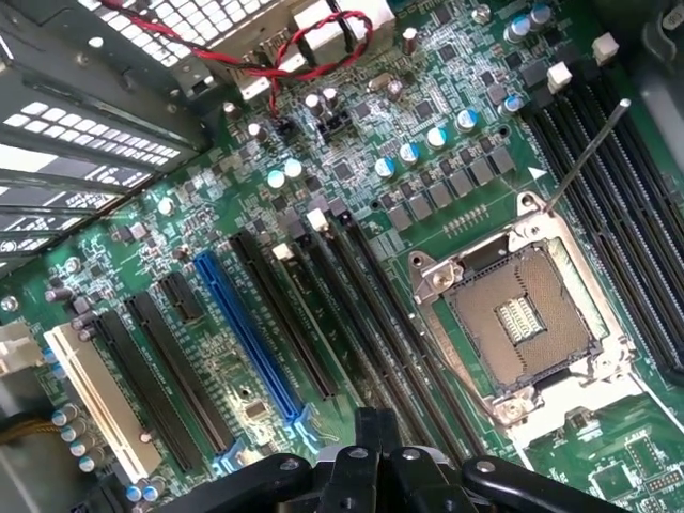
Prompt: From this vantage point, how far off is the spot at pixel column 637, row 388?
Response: The camera is 18.0 cm from the spot at pixel column 637, row 388.

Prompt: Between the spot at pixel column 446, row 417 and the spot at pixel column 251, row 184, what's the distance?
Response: Somewhere around 14.7 cm.

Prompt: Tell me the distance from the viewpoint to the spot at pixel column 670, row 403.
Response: That's 19.5 cm.

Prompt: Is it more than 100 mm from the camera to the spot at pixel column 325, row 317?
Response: yes

